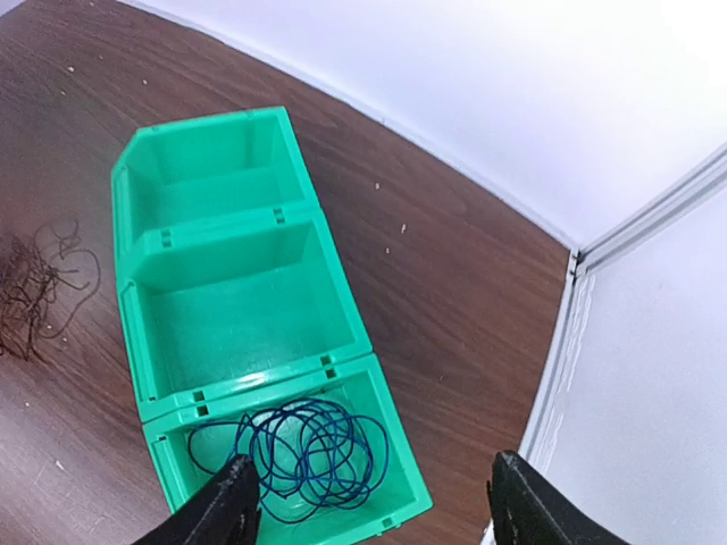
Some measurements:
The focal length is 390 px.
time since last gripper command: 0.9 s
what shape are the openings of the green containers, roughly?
they're roughly rectangular.
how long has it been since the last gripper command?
it's been 0.9 s since the last gripper command.
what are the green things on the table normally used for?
holding or sorting small items
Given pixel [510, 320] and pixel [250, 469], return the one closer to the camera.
Pixel [250, 469]
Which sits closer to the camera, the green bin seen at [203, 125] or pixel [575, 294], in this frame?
The green bin seen at [203, 125]
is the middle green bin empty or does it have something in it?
the middle green bin is empty.
